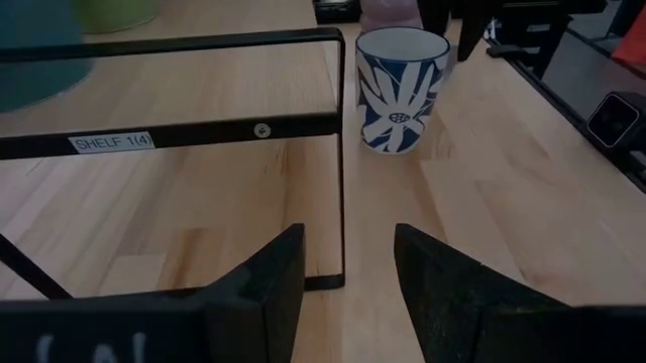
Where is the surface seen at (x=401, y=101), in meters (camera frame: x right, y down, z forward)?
(0.069, -0.076, 0.298)

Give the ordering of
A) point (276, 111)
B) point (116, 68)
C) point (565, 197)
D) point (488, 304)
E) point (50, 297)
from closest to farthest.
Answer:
point (488, 304)
point (276, 111)
point (116, 68)
point (50, 297)
point (565, 197)

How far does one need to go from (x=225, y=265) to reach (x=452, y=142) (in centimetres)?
27.2

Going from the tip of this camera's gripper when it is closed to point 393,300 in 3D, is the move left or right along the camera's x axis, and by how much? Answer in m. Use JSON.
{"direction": "right", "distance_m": 0.039}

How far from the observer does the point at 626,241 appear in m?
0.269

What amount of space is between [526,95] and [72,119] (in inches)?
19.48

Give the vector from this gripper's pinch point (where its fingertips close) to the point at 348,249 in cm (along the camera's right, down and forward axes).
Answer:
(0.9, 3.4, 15.9)

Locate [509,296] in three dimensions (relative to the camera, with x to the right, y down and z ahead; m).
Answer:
(0.035, 0.021, 0.061)

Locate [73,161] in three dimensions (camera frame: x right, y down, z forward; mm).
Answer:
(-278, -26, 357)

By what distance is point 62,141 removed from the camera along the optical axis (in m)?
0.141

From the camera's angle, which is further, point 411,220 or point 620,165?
point 620,165

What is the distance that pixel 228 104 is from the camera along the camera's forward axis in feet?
0.500

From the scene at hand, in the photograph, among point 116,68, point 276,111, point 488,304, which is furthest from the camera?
point 116,68

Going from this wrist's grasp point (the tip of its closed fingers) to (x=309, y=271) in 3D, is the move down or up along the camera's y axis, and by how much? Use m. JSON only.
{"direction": "down", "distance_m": 0.049}

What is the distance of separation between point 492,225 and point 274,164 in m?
0.217

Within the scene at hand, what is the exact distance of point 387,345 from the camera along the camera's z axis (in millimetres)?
214

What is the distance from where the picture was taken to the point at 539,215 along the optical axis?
29.0 cm

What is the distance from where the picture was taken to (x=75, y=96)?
0.535ft

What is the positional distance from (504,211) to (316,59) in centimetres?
22.0

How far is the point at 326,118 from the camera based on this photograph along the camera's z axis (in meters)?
0.146

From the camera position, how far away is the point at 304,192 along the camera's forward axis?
317 millimetres

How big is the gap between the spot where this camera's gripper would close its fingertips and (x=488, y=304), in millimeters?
54

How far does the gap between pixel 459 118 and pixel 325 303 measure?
0.287 meters

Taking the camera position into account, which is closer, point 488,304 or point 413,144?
point 488,304

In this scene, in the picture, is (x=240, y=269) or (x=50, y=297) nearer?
(x=240, y=269)

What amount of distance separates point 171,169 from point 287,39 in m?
0.268

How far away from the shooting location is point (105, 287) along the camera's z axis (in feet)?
0.811
